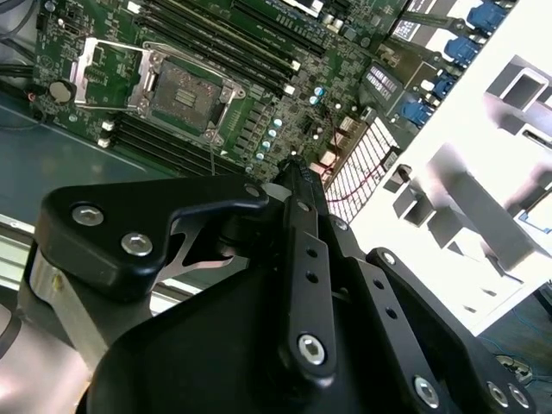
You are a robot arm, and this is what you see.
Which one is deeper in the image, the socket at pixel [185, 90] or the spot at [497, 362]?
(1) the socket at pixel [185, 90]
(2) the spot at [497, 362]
(1)
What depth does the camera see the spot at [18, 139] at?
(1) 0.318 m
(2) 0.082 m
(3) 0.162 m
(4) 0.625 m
(1)
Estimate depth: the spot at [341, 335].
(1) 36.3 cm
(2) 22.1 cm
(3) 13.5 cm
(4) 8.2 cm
(4)
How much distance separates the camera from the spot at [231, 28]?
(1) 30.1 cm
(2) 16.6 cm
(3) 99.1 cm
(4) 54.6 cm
(1)
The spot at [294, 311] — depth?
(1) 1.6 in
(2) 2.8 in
(2)
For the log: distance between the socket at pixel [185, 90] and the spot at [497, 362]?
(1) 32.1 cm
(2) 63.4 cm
(1)
